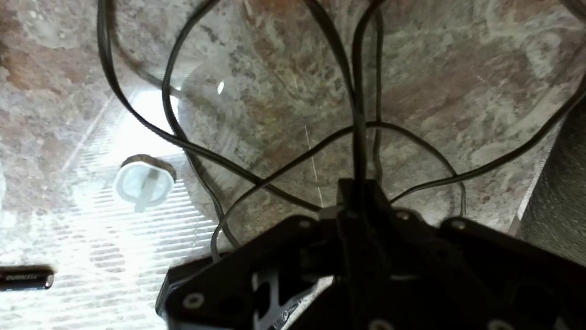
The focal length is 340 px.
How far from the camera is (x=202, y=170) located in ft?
0.749

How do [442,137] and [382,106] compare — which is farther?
[442,137]

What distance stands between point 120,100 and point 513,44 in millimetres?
227

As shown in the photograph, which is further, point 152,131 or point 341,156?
point 341,156

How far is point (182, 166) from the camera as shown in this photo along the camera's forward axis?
224 mm

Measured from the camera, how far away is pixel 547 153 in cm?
25.3

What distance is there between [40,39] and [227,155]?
113mm

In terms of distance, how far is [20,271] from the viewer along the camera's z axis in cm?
27.0

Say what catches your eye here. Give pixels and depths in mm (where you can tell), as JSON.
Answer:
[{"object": "battery", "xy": [26, 277], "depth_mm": 265}, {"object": "clear cap", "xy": [144, 184]}, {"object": "cable", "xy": [359, 142]}]

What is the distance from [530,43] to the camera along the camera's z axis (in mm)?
195

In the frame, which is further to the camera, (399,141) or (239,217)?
(239,217)

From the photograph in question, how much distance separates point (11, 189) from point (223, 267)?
0.207 m

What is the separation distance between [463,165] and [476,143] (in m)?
0.021

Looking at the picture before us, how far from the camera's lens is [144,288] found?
0.304 m

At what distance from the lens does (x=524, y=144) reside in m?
0.242

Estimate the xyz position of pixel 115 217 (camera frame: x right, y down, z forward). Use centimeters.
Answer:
(-13.2, 3.8, 24.6)

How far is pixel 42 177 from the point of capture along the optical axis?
217mm

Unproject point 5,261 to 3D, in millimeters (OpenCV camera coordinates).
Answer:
(-226, 74, 262)
